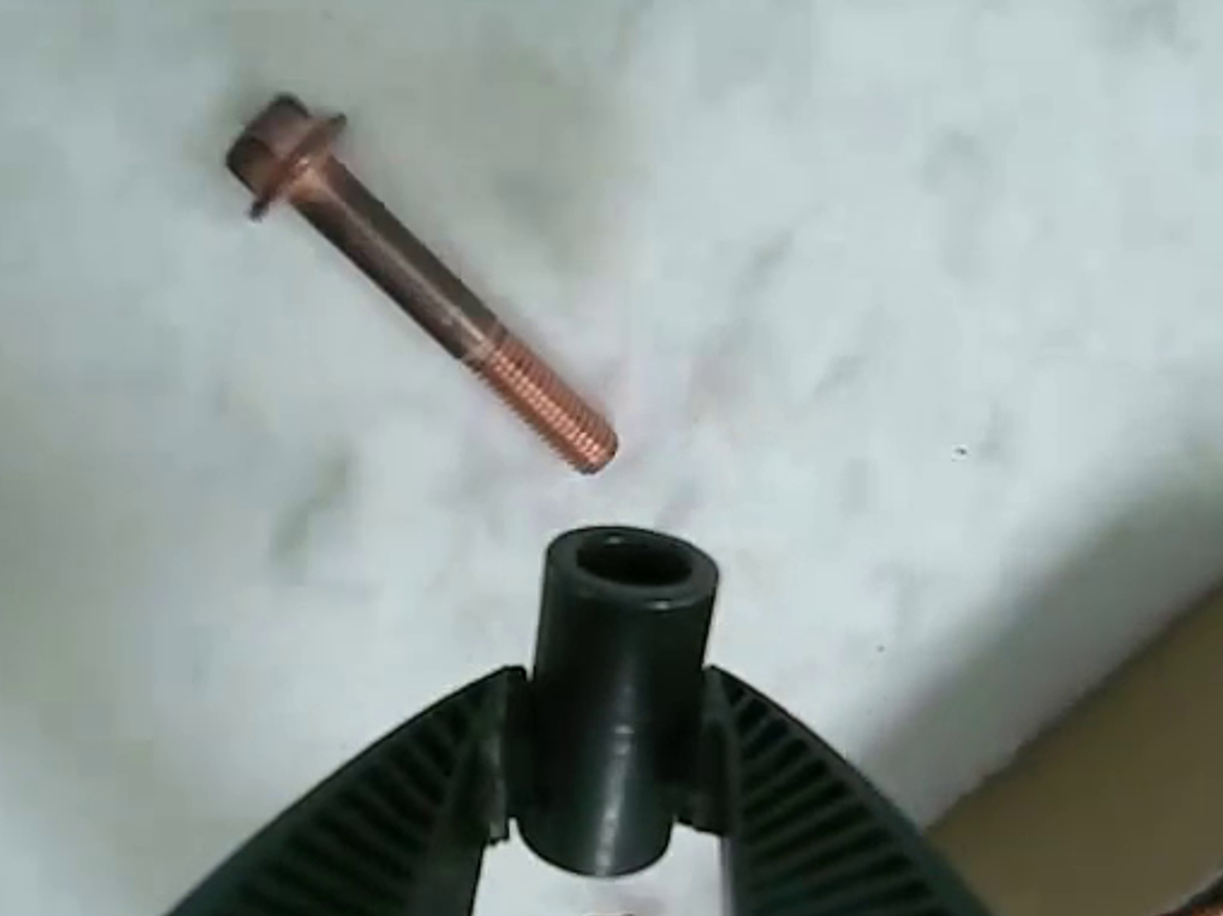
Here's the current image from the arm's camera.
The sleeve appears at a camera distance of five inches.
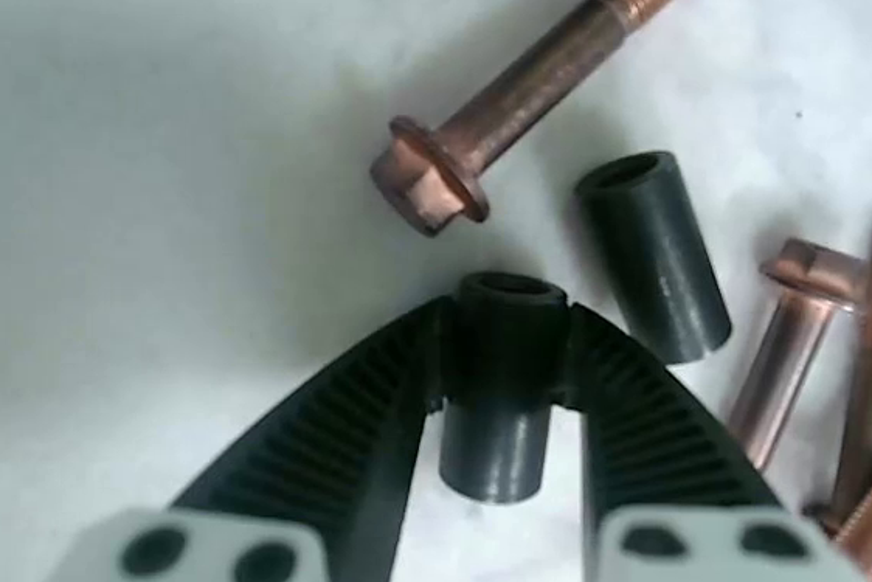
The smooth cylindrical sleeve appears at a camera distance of five inches.
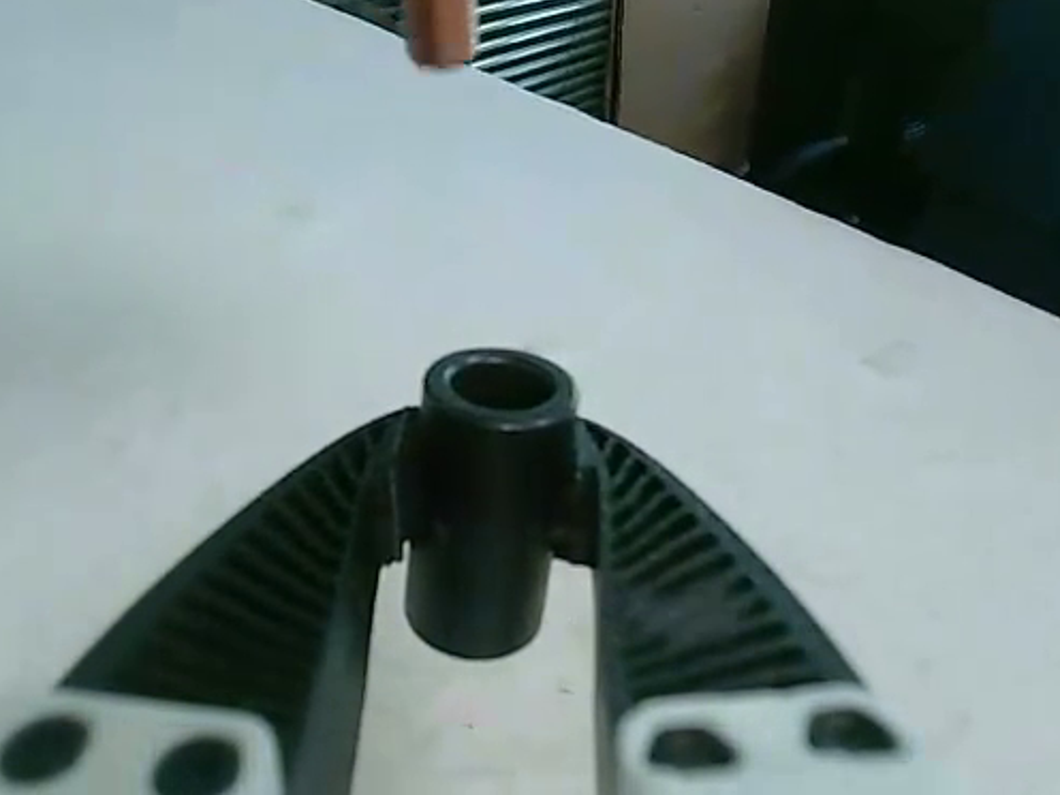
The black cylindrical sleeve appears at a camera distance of five inches.
